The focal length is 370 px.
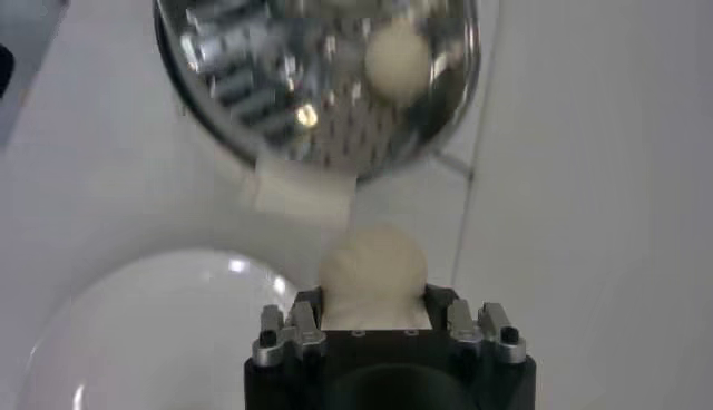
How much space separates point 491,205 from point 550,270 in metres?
0.145

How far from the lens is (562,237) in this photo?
1.520ft

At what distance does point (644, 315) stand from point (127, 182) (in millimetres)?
572

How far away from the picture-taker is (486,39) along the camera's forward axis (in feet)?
2.181

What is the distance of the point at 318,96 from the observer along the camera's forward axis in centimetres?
36.8

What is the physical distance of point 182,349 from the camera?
0.421 meters

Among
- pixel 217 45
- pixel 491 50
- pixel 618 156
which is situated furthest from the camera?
pixel 491 50

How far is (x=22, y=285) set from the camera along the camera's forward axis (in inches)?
14.63

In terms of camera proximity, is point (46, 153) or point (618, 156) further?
point (618, 156)

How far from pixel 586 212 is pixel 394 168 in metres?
0.283

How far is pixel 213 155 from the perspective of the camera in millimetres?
459

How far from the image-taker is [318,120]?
367mm

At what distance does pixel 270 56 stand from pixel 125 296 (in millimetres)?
298

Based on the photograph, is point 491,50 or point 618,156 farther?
point 491,50

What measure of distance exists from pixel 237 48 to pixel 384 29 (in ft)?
0.510

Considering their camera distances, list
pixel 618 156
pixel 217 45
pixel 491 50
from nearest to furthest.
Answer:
pixel 217 45, pixel 618 156, pixel 491 50

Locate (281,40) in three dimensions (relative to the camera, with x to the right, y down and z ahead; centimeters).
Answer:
(-7.6, -16.6, 35.4)

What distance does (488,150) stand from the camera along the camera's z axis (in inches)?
24.69

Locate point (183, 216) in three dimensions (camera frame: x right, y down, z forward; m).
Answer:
(-0.212, 0.006, 0.440)

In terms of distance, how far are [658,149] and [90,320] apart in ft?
2.088

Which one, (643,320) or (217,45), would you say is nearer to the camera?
(217,45)

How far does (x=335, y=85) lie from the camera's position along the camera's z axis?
0.376m

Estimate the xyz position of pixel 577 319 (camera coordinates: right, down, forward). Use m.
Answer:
(0.250, 0.123, 0.418)
